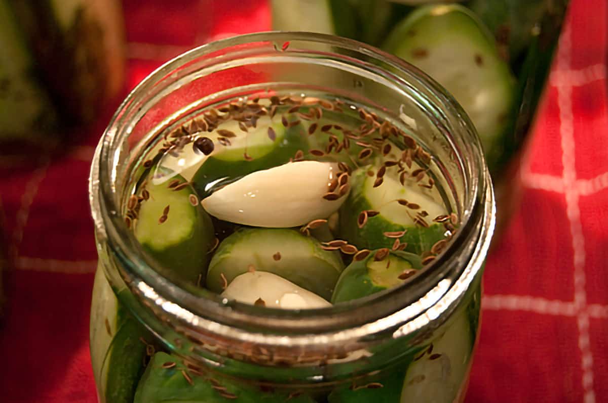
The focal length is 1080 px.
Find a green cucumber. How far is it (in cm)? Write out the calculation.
Pixel: (459, 63)
Edges: (414, 11), (508, 123)
Apparent size = √((508 − 414)² + (123 − 11)²) = 146 px
Real size ≈ 3.8 cm
Depth = focal length × real size ÷ apparent size = 1080 × 3.8 ÷ 146 = 28.1 cm
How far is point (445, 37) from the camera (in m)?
0.281
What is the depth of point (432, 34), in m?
0.281
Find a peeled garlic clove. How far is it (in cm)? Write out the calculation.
Pixel: (277, 196)
Edges: (205, 208), (346, 191)
Apparent size = √((346 − 205)² + (208 − 191)²) = 142 px
Real size ≈ 3.0 cm
Depth = focal length × real size ÷ apparent size = 1080 × 3.0 ÷ 142 = 22.8 cm
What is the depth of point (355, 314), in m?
0.182
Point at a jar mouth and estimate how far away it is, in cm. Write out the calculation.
Pixel: (323, 320)
Edges: (92, 175), (490, 235)
Apparent size = √((490 − 92)² + (235 − 175)²) = 402 px
Real size ≈ 7.3 cm
Depth = focal length × real size ÷ apparent size = 1080 × 7.3 ÷ 402 = 19.6 cm
